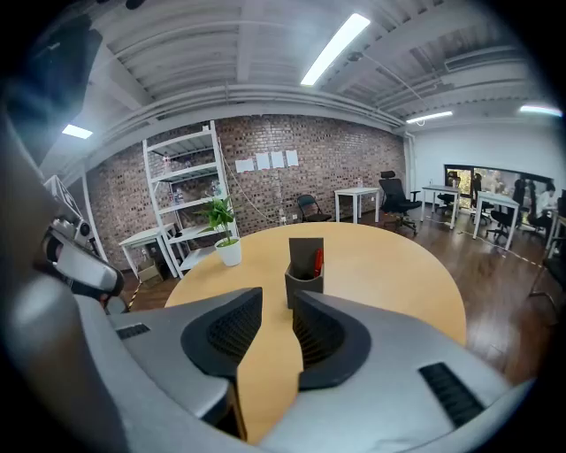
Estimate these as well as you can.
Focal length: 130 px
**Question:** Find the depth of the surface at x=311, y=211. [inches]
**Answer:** 99.7 inches

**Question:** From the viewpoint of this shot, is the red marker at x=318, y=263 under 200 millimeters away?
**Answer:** No

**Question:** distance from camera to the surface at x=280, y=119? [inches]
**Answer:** 80.5 inches

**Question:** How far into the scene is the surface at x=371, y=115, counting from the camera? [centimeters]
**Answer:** 224.6 centimeters

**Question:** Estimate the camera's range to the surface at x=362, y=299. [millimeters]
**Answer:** 270 millimeters

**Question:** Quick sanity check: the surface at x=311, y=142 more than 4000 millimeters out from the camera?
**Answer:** No

